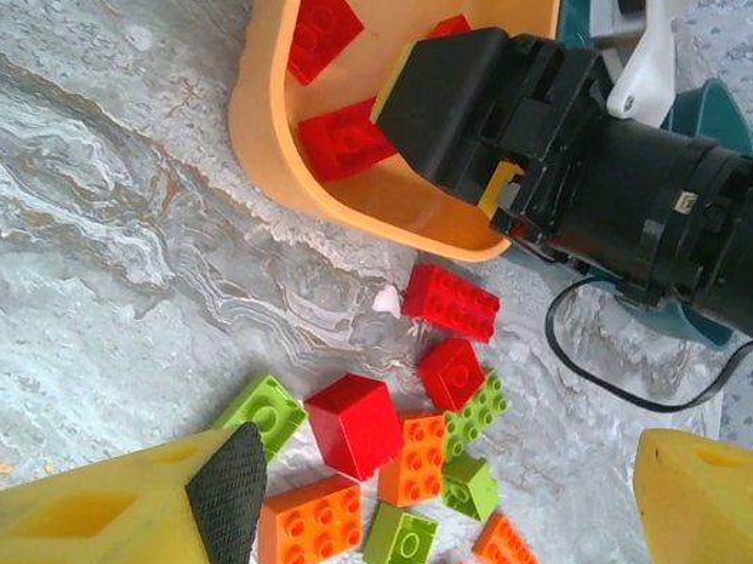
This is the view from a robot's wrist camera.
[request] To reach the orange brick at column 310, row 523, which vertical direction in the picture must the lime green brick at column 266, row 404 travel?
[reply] Down
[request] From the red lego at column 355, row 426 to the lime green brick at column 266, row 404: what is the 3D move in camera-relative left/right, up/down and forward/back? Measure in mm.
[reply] Left 39 mm; up 14 mm; back 12 mm
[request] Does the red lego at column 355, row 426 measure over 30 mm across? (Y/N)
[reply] Y
